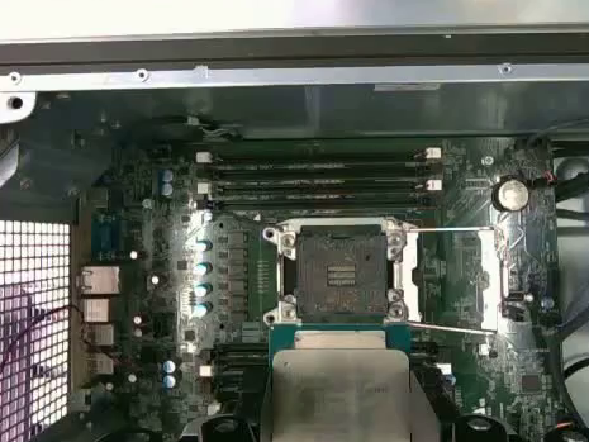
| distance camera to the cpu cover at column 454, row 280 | 32.8 cm. |
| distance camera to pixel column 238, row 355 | 33.1 cm. |
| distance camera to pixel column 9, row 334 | 24.6 cm. |
